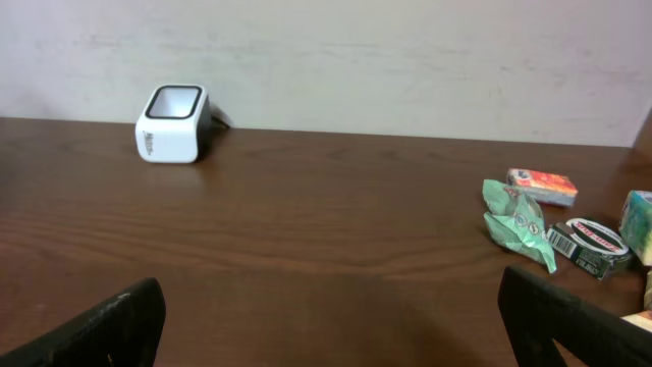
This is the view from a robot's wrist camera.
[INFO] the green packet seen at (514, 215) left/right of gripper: right
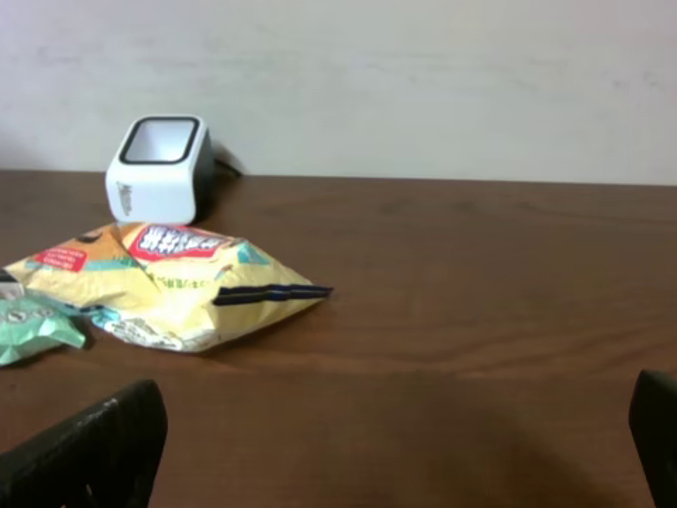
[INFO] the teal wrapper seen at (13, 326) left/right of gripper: left
